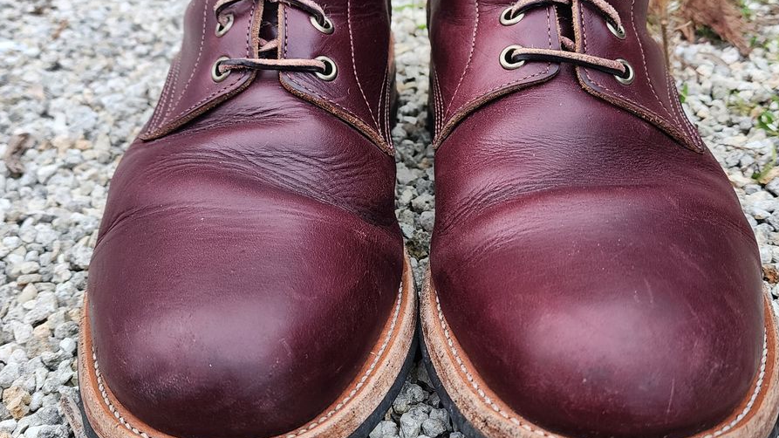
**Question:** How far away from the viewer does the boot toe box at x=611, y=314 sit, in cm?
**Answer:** About 38.4 cm.

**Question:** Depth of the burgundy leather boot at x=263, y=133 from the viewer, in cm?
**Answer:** Depth: 44.9 cm.

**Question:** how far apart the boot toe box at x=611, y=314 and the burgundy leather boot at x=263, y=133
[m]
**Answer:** About 0.139 m, straight-line.

